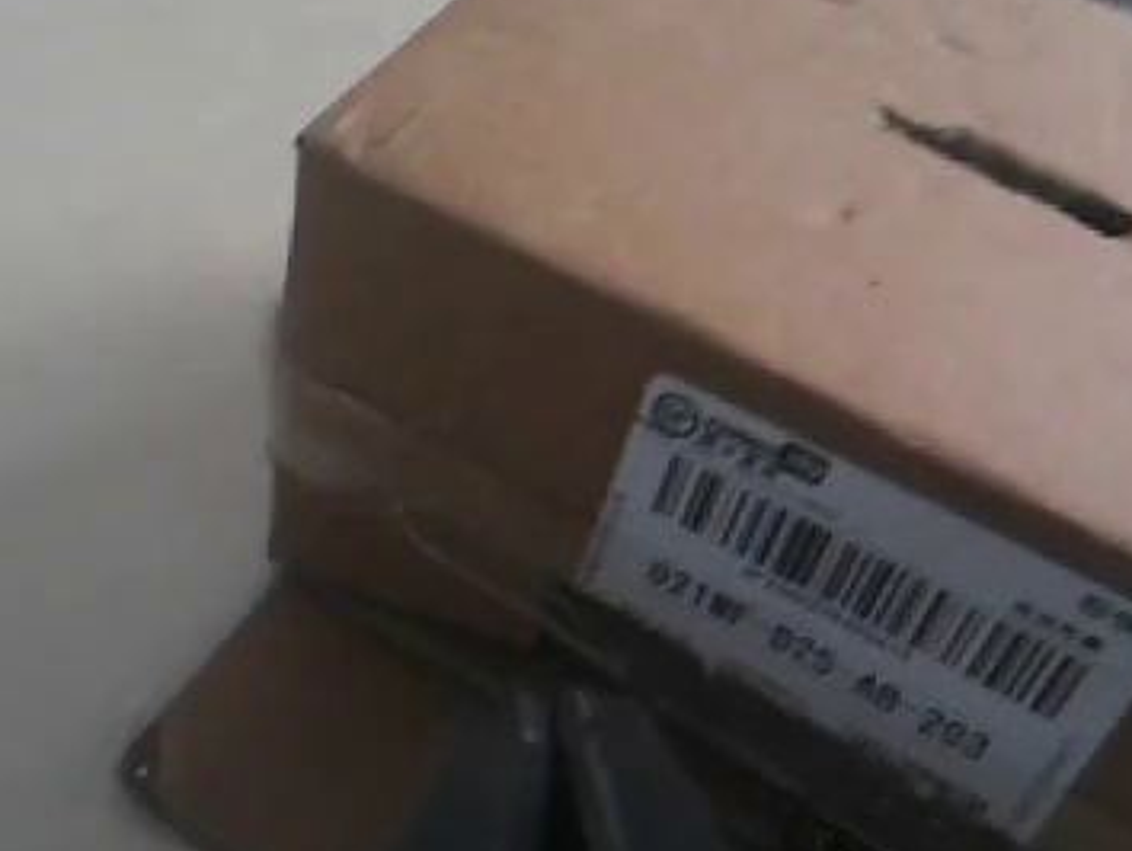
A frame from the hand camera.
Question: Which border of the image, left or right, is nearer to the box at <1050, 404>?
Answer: Right

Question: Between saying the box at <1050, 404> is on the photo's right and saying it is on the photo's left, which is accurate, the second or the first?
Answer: The first

